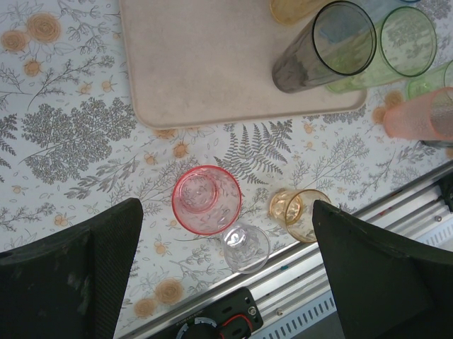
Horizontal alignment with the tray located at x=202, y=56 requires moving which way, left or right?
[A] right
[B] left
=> B
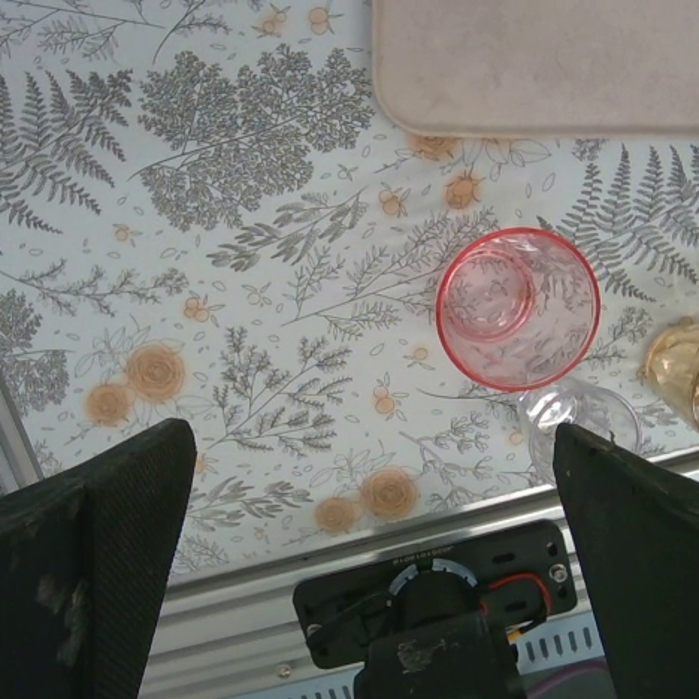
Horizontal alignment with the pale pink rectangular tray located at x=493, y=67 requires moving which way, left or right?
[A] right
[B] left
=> A
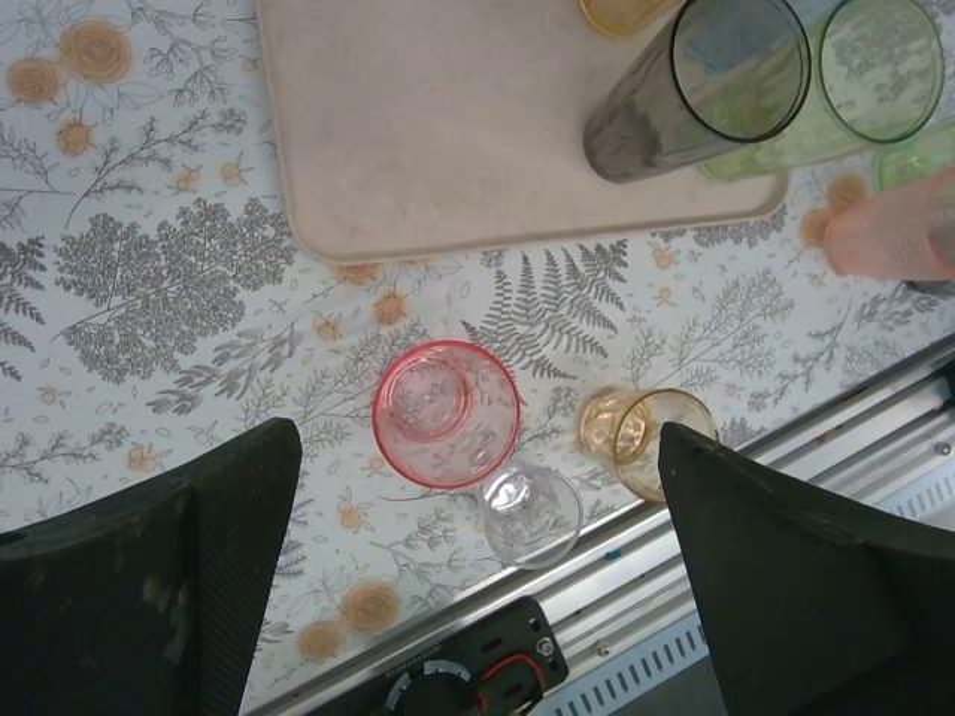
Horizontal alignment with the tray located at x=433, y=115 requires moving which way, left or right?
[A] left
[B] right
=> A
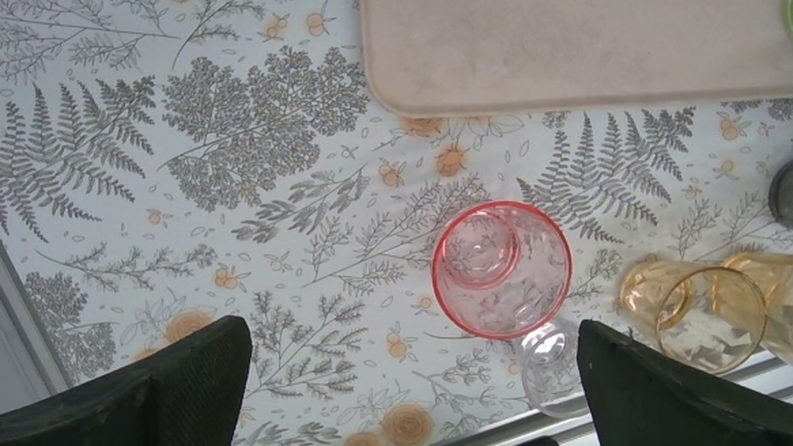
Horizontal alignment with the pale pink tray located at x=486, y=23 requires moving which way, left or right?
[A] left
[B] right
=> B
